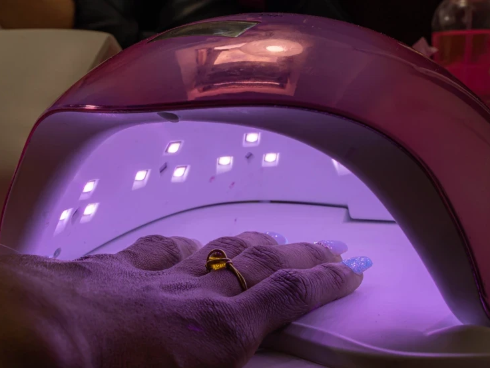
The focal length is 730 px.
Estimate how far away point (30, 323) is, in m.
0.24
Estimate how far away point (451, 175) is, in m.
0.29
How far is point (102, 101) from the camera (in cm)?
31.7
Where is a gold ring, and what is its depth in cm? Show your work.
Pixel: (222, 263)
Opposite edges: (209, 253), (246, 284)
Span in pixels = √((246 - 209)² + (284 - 253)²) = 48 px
Physical span ≈ 2.2 cm
Depth = focal length · physical span / span in pixels = 730 · 2.2 / 48 = 33.5 cm
